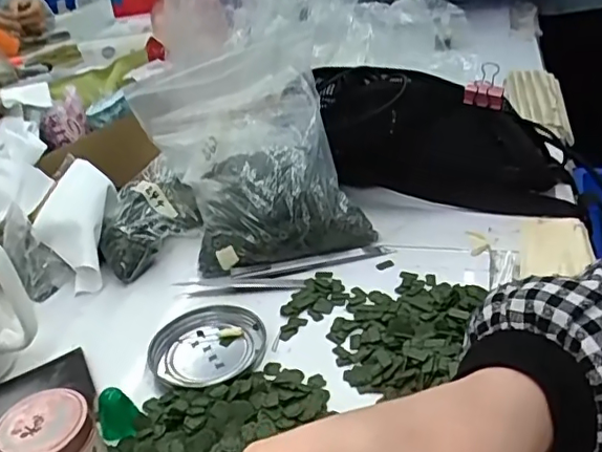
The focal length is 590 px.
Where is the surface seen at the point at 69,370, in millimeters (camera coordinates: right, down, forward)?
(-156, 98, 402)

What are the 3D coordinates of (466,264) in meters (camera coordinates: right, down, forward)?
(0.131, 0.031, 0.467)

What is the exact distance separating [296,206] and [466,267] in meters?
0.14

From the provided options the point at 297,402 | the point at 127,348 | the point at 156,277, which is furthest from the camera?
the point at 156,277

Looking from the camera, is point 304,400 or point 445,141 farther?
point 445,141

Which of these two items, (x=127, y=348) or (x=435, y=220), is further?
(x=435, y=220)

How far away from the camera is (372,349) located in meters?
0.39

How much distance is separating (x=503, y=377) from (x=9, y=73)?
36.87 inches

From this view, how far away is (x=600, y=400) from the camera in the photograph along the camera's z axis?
0.20 m

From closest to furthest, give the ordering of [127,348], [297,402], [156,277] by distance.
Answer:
[297,402], [127,348], [156,277]

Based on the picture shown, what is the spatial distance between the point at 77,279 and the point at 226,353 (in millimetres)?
163

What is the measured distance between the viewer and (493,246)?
48.4cm

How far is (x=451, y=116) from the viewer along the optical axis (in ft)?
1.74

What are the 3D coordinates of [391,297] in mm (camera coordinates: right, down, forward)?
(68, 54, 442)

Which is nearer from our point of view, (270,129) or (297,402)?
(297,402)

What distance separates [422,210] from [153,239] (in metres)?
0.24

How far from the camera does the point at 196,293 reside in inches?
18.63

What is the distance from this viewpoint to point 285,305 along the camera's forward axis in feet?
1.47

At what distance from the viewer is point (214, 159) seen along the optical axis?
1.707ft

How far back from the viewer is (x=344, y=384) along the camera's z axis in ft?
1.23

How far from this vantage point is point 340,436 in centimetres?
16.1

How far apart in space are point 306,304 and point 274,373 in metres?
0.07

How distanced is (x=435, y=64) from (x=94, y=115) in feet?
1.51
